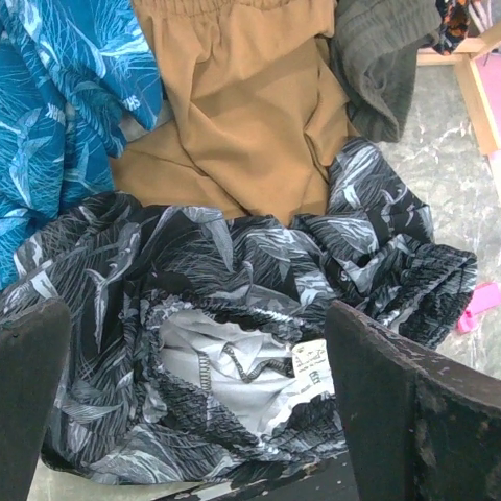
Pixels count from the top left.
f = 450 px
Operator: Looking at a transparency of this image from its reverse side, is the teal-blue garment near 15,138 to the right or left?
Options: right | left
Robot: right
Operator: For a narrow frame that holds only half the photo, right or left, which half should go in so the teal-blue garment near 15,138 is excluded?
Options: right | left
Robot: right
